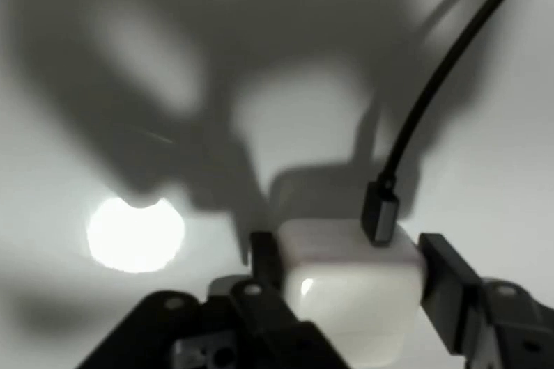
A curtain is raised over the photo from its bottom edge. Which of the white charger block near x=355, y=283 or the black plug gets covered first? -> The white charger block
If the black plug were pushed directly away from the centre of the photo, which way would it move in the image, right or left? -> Right
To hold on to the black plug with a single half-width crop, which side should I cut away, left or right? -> Left
